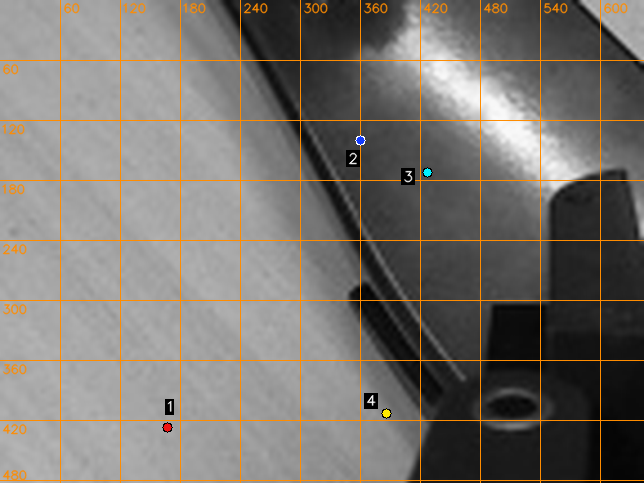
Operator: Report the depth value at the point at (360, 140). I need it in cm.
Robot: 12 cm
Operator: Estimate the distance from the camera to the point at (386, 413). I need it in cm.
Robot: 12 cm
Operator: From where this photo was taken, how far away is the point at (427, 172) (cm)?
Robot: 12 cm
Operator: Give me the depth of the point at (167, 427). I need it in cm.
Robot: 13 cm
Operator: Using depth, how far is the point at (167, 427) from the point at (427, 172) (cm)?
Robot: 4 cm
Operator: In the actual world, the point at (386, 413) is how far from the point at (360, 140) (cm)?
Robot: 3 cm
